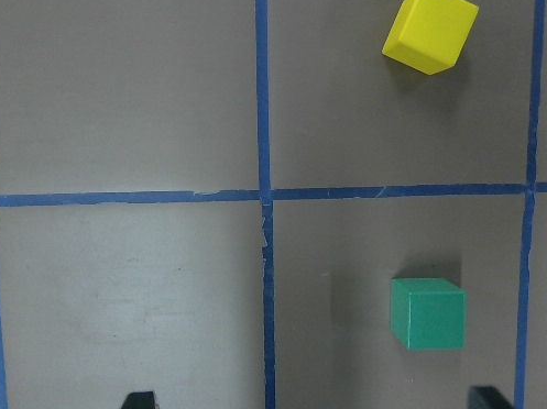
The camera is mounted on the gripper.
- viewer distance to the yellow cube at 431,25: 398 millimeters
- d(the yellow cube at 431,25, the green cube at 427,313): 229 millimeters
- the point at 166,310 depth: 453 millimeters
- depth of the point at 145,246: 446 millimeters
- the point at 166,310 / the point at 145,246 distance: 61 millimeters
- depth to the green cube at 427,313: 421 millimeters
